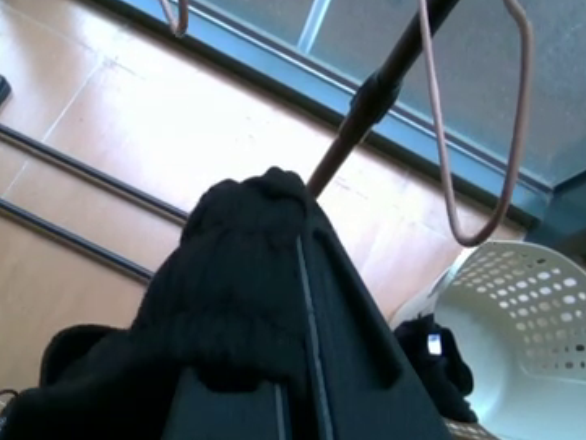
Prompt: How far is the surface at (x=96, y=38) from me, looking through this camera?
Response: 50.9 in.

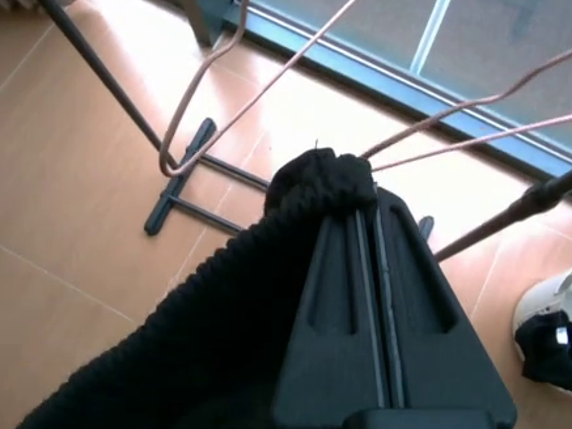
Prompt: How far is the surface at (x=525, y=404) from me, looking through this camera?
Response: 43.6 in.

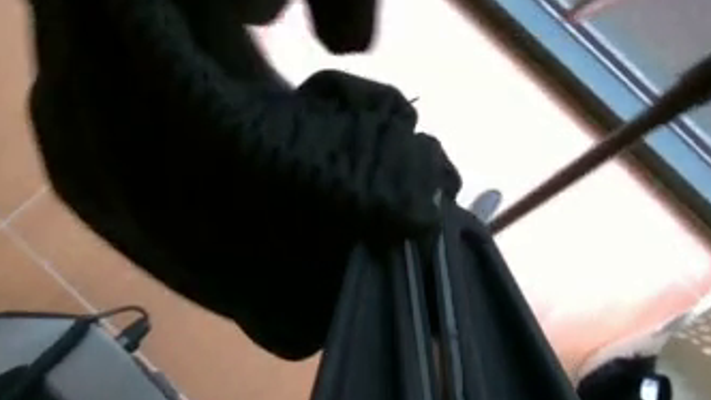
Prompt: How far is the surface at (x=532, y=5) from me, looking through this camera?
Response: 55.0 in.

